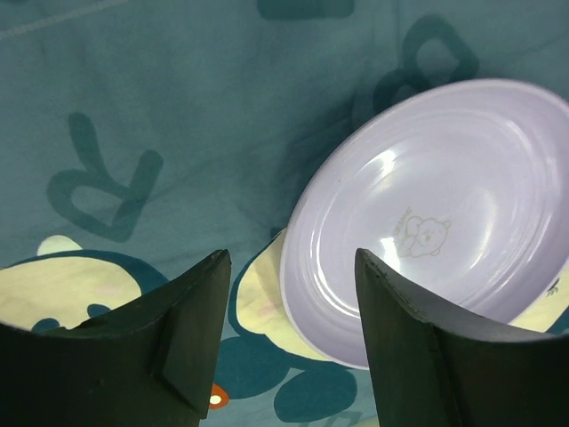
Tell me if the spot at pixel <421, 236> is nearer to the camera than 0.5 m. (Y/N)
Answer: Y.
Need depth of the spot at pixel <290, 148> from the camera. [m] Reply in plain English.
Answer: It's 0.183 m away.
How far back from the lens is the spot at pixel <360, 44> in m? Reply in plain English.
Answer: Close to 0.165 m.
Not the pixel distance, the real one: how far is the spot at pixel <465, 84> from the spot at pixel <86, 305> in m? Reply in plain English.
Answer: approx 0.236 m
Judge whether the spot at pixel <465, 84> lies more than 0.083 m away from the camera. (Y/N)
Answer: Y.
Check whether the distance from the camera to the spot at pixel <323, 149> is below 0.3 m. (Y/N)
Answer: Y.
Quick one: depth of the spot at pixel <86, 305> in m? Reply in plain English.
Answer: 0.205 m, roughly.
